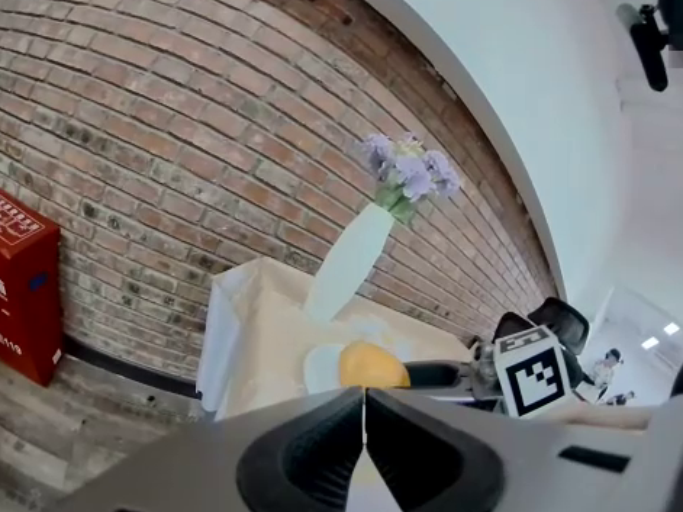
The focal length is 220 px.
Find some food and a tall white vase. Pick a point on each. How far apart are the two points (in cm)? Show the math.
Food: pixel (366, 363), depth ≈ 23.5 cm
Tall white vase: pixel (350, 260), depth ≈ 33.8 cm
Offset across the image ≈ 12.6 cm
Depth offset = 33.8 - 23.5 = 10.3 cm
Distance = sqrt(offset across the image^2 + depth offset^2) = sqrt(12.6^2 + 10.3^2) = 16.3 cm
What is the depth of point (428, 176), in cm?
28.8
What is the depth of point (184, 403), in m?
0.71
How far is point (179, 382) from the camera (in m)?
0.68
